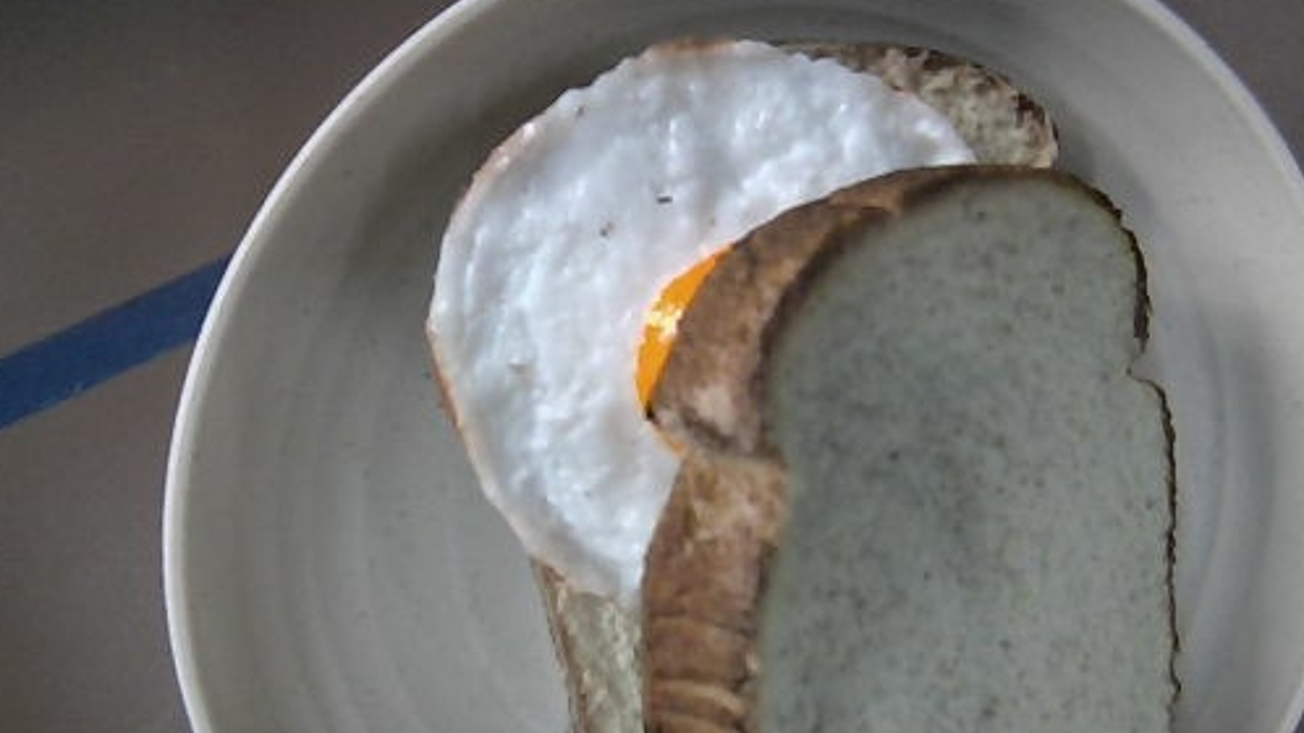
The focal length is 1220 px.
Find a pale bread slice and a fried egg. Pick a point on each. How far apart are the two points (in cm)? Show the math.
Pale bread slice: pixel (946, 640), depth ~ 15.6 cm
Fried egg: pixel (566, 273), depth ~ 17.6 cm
Difference in the image plane ~ 7.0 cm
Depth difference = 17.6 - 15.6 = 2.0 cm
Total distance = sqrt(difference in the image plane**2 + depth difference**2) = sqrt(7.0**2 + 2.0**2) = 7.3 cm
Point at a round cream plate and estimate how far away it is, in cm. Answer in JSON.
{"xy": [242, 561], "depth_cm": 18.2}
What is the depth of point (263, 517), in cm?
18.4
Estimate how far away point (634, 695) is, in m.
0.197
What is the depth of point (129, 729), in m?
0.205
